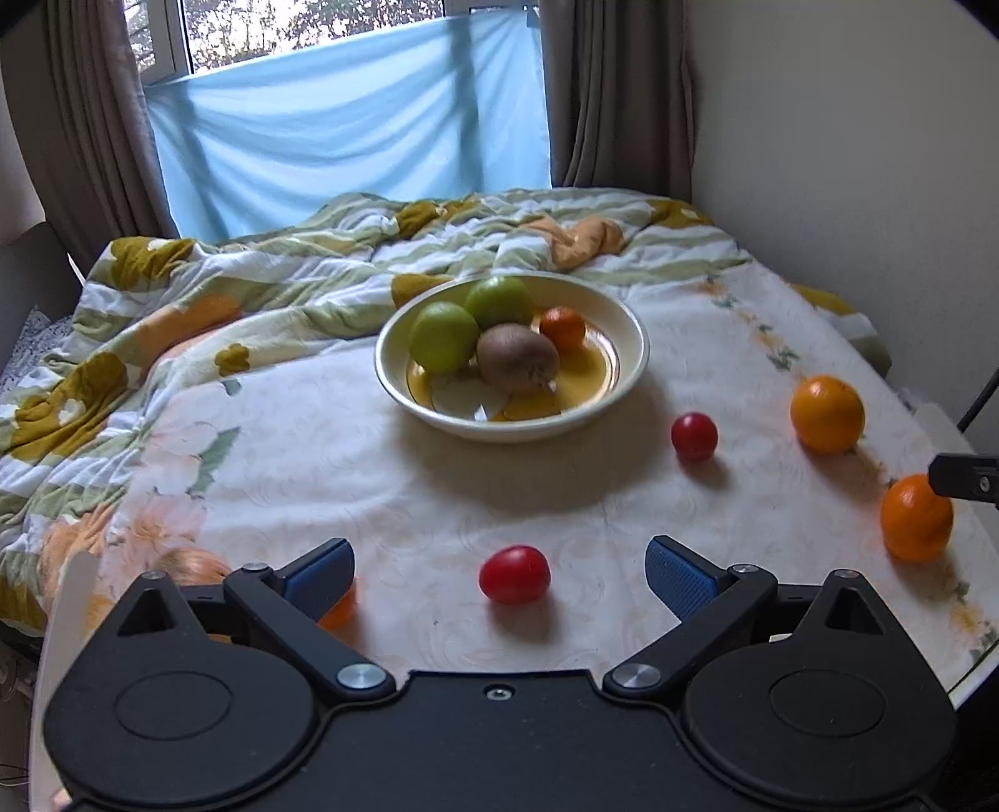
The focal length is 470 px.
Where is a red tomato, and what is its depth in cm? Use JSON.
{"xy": [511, 576], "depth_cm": 21.2}
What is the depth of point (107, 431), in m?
0.638
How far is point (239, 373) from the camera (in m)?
0.671
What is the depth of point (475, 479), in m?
0.280
